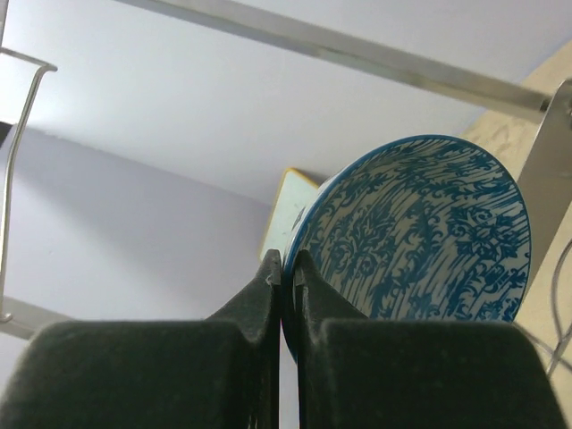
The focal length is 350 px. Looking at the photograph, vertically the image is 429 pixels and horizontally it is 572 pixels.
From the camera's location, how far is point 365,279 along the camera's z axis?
16.6 cm

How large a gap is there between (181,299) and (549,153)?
2.704 feet

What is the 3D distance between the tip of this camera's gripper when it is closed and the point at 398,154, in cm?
6.3

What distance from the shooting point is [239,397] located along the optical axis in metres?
0.041

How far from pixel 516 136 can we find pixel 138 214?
82.9cm

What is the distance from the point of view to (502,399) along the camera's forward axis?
0.098ft

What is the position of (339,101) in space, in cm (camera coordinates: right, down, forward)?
(6.4, -15.8, 47.2)

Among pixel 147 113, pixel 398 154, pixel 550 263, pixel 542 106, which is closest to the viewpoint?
pixel 398 154

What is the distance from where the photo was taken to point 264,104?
528mm

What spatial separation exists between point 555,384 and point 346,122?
0.394 meters

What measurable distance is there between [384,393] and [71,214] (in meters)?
1.004

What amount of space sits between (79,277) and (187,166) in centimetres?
37.1

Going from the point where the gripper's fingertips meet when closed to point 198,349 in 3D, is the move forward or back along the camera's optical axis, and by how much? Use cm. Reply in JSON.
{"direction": "back", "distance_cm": 11.7}

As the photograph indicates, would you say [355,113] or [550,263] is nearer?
[550,263]

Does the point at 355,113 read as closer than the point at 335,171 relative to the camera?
Yes

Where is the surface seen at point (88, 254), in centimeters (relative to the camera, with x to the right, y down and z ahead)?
(-49.9, 8.6, 85.0)

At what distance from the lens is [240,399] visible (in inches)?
1.67

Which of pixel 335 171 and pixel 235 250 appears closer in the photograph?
pixel 335 171

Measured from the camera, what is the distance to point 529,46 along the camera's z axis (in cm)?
30.6

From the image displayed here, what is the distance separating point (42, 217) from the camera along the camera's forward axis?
85.3cm

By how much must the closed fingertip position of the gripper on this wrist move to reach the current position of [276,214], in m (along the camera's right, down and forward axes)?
(-0.033, -0.027, 0.641)

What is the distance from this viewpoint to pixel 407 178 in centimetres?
15.9

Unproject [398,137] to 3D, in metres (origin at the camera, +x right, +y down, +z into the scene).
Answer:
(0.152, -0.117, 0.501)

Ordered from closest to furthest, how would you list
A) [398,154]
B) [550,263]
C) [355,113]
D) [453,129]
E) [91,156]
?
[398,154], [550,263], [453,129], [355,113], [91,156]

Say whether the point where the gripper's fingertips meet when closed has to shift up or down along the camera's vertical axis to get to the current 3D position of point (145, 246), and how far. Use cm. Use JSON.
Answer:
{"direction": "down", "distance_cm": 5.2}

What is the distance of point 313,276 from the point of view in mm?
109

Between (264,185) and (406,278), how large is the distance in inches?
26.62
